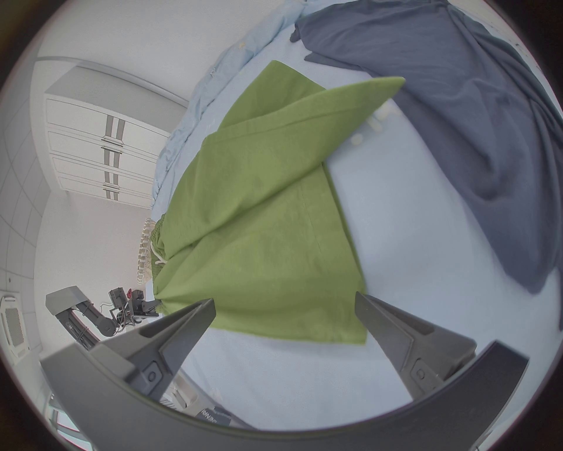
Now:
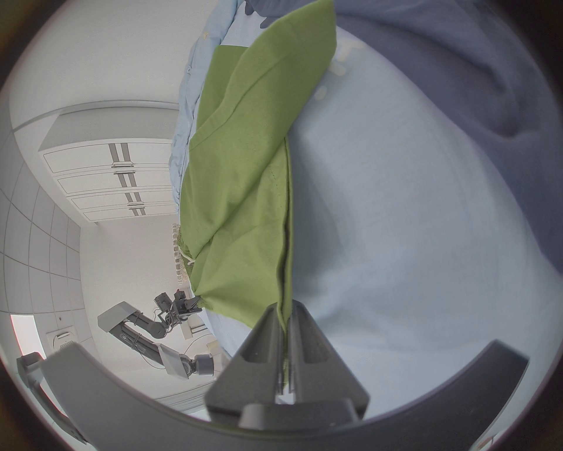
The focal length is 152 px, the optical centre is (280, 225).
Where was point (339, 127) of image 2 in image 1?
[366, 169]
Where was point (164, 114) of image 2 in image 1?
[169, 105]
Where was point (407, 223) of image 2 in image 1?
[410, 250]
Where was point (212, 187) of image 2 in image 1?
[223, 189]
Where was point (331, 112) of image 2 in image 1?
[361, 156]
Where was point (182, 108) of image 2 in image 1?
[193, 106]
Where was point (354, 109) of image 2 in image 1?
[381, 159]
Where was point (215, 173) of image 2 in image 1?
[232, 177]
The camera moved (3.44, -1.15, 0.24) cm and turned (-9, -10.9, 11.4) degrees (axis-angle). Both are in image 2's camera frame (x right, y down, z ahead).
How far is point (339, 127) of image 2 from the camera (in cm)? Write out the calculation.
Same point in image 1: (366, 169)
Lens distortion: too large to triangulate
Depth ≈ 7.4 cm
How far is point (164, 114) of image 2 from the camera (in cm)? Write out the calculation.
Same point in image 1: (169, 105)
Lens distortion: too large to triangulate
Depth ≈ 106.0 cm
